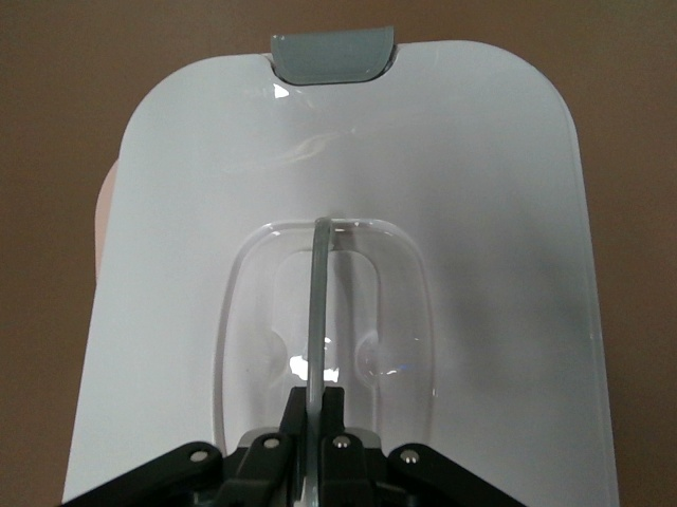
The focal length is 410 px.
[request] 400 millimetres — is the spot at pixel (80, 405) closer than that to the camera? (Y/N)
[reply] Y
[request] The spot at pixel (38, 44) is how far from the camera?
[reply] approximately 431 millimetres
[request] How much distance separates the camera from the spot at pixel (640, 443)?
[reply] approximately 317 millimetres
